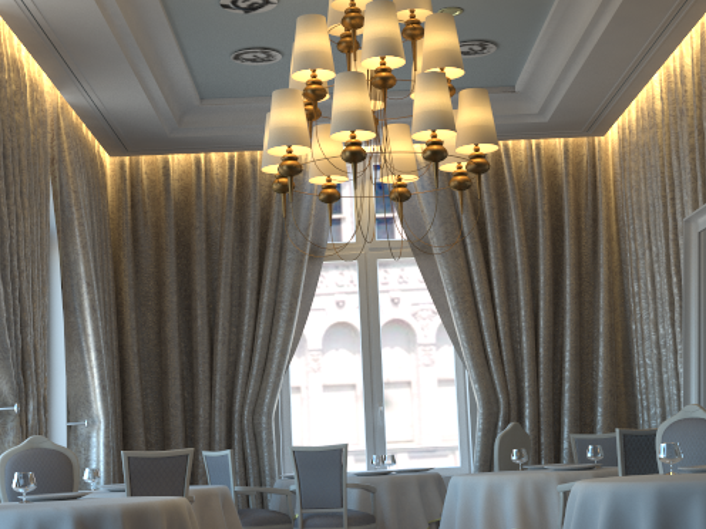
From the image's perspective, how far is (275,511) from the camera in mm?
10746

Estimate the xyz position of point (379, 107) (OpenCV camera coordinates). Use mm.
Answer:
(171, -1023, 8208)

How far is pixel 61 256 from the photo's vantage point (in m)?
10.7

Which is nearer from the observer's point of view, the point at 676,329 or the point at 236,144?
the point at 676,329

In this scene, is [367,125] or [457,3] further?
[457,3]

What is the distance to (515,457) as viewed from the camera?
9691mm

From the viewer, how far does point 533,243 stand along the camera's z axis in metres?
12.7

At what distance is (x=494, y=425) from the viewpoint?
12123 millimetres

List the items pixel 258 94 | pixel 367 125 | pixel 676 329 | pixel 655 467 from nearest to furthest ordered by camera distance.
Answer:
pixel 367 125, pixel 655 467, pixel 676 329, pixel 258 94

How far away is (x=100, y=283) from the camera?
11413mm

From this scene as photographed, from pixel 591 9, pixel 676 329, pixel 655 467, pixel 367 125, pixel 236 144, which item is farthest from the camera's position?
pixel 236 144

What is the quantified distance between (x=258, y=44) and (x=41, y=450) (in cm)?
389

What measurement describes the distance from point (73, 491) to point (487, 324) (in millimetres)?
5375

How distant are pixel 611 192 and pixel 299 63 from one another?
6.19 m

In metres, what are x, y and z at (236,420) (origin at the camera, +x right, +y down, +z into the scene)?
(-1.11, 1.50, 12.12)

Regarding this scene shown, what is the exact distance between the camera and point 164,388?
1217cm

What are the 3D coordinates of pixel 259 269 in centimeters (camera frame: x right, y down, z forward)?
(-93, 5, 1262)

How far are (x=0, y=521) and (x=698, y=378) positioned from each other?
5088mm

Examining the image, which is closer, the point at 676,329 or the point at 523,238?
the point at 676,329

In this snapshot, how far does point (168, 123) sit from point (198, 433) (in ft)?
9.74

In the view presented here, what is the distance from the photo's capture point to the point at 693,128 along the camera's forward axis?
1003 cm

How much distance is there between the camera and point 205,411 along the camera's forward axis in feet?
39.8

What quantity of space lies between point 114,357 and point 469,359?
3388 millimetres
